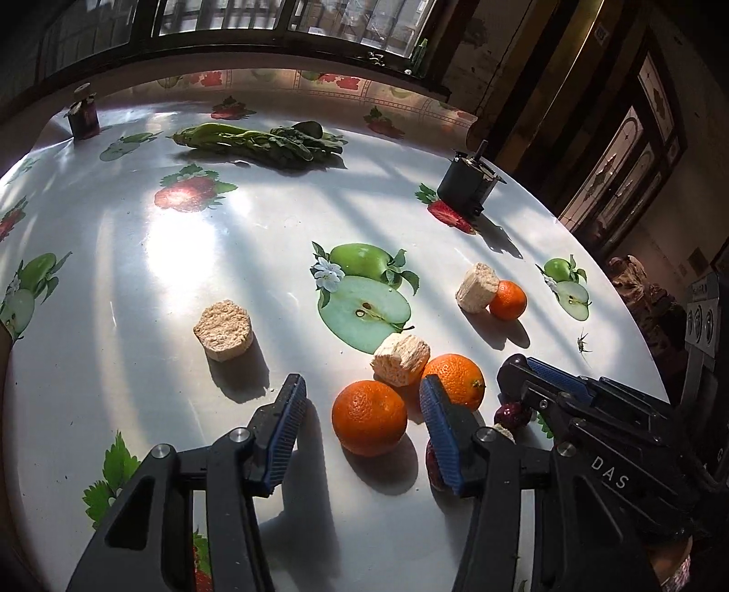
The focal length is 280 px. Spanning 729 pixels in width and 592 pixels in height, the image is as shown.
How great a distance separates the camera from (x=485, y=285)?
0.177 meters

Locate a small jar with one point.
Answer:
(84, 119)

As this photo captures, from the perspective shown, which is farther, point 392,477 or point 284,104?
point 284,104

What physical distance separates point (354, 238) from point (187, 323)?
134 mm

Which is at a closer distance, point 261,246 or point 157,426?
point 157,426

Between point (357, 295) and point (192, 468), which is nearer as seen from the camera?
point (192, 468)

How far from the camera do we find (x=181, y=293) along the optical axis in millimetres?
135

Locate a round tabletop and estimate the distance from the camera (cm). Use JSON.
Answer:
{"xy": [137, 283], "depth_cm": 12.8}

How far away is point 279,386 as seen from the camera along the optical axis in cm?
12.5

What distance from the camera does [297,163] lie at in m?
0.261

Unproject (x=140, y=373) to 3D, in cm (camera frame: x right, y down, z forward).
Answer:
(-10.8, 3.2, 10.1)

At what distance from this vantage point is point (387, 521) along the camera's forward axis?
99 millimetres

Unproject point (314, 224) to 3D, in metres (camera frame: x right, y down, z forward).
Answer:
(-0.037, -0.063, 0.206)

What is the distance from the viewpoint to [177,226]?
16.3cm

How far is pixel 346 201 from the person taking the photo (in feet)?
0.786

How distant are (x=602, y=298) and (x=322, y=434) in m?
0.353

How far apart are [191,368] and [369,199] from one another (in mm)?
213

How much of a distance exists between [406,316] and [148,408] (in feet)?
0.513

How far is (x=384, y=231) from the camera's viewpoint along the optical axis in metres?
0.229

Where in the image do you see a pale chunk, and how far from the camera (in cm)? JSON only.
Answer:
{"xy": [401, 360], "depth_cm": 13.0}
